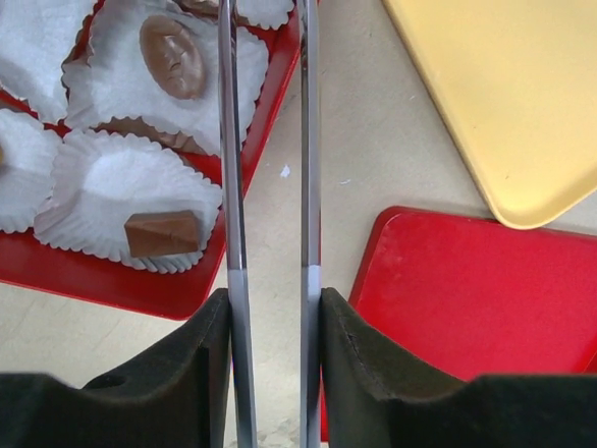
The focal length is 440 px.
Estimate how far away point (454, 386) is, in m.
0.070
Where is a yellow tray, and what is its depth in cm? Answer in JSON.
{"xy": [565, 78], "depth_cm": 25.1}
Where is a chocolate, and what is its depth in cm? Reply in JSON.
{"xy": [169, 50], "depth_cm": 19.3}
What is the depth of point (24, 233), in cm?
21.9
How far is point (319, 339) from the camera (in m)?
0.128
